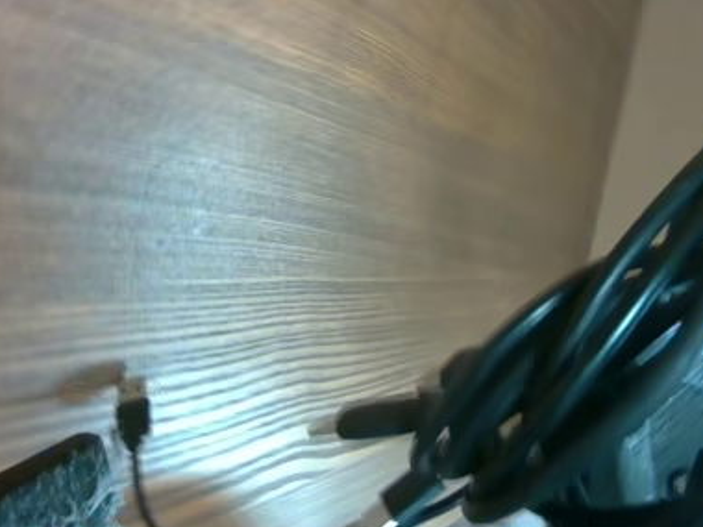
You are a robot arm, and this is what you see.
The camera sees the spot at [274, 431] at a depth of 0.385 m.
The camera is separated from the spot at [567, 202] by 0.696 m.
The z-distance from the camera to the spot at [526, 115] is 0.559 m.
